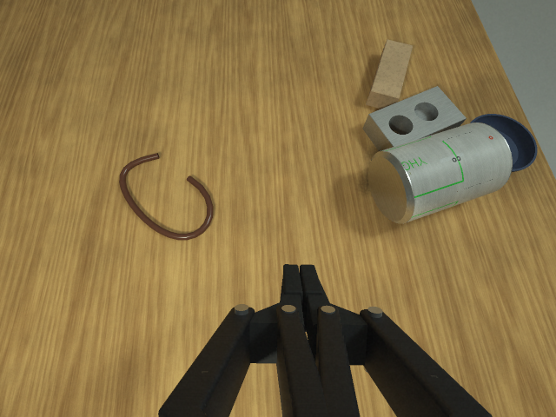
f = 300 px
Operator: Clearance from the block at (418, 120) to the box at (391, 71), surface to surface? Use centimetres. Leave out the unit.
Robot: 0.5
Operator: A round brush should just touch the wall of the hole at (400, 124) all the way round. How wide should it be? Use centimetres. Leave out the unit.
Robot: 2.7
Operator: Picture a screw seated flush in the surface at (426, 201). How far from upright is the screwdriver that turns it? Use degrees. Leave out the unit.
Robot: 56
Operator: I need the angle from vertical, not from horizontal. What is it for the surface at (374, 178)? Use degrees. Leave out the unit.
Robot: 0
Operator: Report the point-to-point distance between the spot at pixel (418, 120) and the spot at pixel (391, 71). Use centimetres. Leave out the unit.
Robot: 7.8
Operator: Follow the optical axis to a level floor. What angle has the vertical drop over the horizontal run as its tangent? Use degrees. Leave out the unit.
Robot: 67
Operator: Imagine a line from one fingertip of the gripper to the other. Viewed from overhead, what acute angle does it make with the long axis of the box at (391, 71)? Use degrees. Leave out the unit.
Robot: 71
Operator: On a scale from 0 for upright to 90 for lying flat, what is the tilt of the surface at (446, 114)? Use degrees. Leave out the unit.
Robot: 90
